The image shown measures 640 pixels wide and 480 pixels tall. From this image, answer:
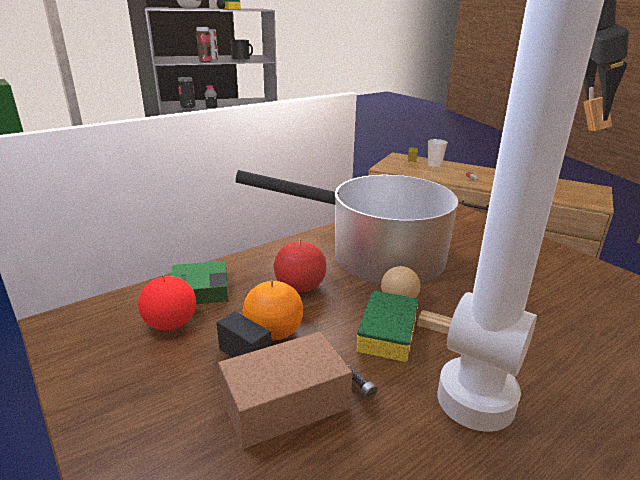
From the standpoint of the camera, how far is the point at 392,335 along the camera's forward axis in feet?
1.891

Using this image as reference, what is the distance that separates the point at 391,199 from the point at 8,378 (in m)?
1.485

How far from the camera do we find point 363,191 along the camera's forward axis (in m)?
0.858

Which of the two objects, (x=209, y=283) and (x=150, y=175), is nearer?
(x=209, y=283)

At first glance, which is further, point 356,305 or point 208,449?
point 356,305

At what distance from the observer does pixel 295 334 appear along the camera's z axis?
24.66 inches

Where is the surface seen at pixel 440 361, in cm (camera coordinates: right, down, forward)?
(15.1, 15.2, 58.4)

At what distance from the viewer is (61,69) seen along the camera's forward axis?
10.864 ft

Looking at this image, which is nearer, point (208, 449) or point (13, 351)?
point (208, 449)

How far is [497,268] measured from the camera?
0.417 meters

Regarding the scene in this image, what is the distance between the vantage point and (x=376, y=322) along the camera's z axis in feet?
1.965

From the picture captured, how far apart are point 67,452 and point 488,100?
511.9 centimetres

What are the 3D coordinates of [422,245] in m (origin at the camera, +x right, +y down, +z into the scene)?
(0.156, 0.008, 0.708)

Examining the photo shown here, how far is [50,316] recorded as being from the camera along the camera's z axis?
654 millimetres

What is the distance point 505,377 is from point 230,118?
2.628 ft

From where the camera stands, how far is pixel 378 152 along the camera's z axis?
13.061 ft

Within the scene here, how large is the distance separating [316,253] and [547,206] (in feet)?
1.190
